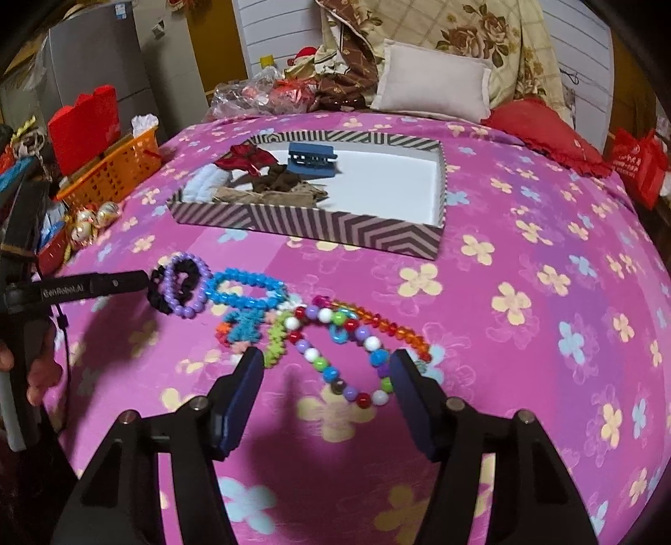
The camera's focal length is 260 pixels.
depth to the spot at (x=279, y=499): 4 inches
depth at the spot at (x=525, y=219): 9 inches
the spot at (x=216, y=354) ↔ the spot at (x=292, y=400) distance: 3 inches
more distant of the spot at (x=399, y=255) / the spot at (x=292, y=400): the spot at (x=399, y=255)
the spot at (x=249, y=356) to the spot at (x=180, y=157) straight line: 27 inches
